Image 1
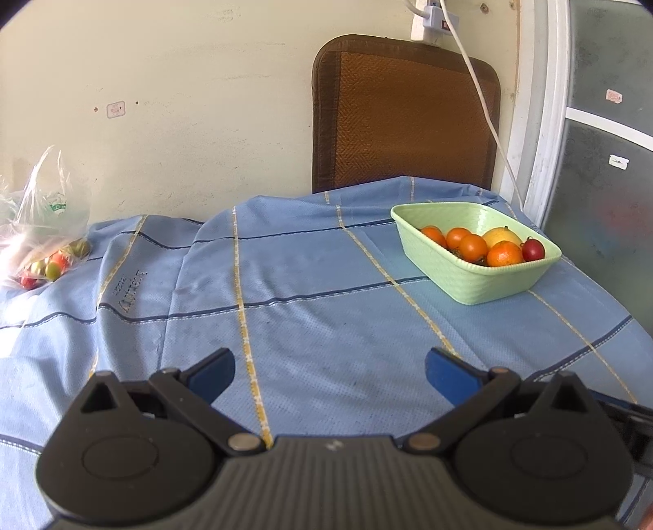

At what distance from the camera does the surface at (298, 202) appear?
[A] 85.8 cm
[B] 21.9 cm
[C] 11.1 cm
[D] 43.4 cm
D

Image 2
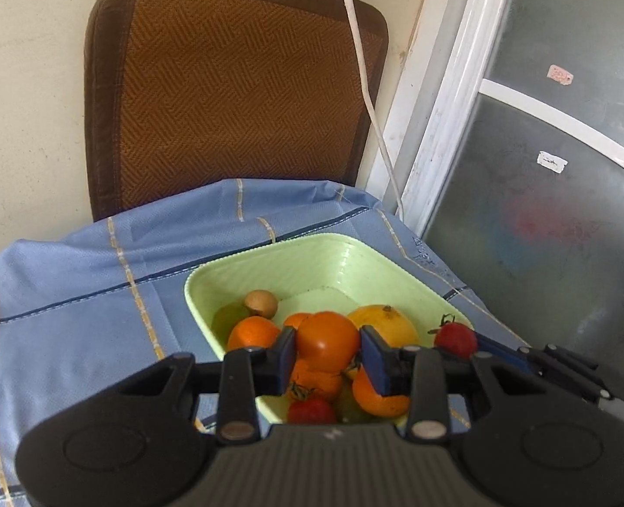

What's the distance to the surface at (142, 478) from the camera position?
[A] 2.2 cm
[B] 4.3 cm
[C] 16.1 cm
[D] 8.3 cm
B

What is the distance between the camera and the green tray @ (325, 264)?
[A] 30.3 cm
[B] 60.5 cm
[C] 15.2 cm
A

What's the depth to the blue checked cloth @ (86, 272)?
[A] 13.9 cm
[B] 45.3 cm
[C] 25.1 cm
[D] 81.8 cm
C

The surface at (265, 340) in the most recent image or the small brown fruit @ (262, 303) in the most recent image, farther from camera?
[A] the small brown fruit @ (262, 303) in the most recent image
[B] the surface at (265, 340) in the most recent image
A

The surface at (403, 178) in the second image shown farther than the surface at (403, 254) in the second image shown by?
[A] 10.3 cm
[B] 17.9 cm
A

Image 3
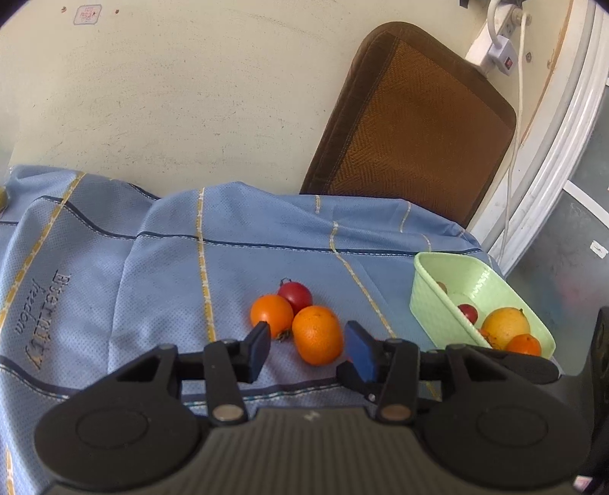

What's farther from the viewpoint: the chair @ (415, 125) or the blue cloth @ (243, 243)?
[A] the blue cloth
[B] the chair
B

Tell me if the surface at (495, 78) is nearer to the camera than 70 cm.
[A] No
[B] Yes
B

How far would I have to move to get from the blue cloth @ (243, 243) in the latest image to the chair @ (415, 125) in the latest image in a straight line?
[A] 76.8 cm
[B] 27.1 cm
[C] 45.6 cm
B

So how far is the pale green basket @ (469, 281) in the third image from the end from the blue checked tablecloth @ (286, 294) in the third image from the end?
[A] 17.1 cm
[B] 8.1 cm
A

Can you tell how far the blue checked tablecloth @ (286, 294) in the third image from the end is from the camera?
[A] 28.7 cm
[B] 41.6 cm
A

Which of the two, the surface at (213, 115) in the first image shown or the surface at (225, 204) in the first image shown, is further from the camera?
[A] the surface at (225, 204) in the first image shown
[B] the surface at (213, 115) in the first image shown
A

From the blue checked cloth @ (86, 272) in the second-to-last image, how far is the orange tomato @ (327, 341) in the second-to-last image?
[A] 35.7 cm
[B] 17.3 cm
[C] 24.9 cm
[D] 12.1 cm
C

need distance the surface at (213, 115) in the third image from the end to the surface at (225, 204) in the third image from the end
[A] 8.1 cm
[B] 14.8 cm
B

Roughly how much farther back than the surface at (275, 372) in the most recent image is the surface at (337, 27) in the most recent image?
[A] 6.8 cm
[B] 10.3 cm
A

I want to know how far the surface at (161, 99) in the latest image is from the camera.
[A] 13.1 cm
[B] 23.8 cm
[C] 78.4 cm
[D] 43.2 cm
B

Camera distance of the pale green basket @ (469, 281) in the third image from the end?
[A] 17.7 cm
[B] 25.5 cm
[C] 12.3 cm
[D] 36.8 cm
B

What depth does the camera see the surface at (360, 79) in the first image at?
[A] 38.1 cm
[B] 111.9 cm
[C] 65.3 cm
A

